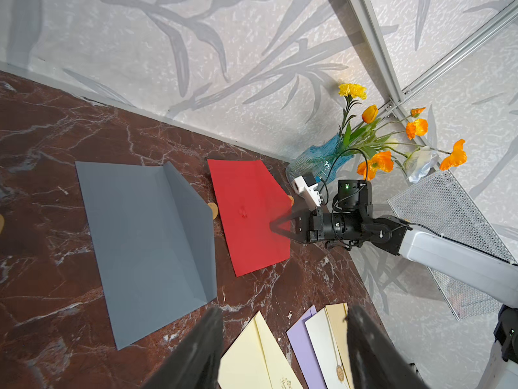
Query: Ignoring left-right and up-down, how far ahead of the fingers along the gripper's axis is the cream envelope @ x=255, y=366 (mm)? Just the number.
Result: 116
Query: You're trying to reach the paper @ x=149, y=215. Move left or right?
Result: left
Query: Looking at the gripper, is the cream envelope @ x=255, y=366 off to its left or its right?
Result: left
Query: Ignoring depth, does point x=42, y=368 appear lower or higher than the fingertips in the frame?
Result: lower
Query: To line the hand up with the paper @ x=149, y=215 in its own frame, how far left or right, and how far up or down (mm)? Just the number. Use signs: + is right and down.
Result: (-196, 81)
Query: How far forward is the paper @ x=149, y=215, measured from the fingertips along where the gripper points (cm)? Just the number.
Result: 20.6
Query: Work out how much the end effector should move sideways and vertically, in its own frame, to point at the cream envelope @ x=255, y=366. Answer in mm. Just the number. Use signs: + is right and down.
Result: (-44, 269)
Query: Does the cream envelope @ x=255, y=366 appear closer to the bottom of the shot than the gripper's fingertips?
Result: yes
